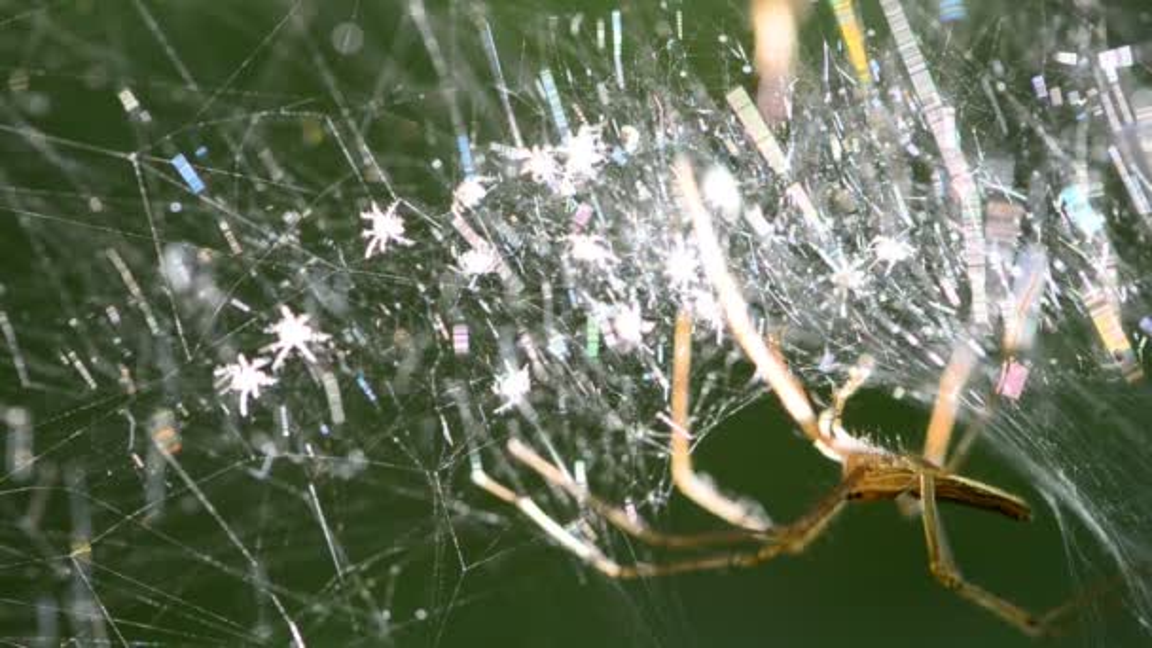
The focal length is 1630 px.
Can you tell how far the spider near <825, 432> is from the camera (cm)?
10.5cm
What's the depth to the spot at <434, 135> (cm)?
12.3cm
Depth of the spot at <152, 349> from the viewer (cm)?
12.1cm
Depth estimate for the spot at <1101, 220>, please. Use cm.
11.6cm
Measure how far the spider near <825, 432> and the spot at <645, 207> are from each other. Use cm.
2.5cm
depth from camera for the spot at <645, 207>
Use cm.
12.1cm
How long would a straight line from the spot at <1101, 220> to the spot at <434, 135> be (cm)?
4.9cm
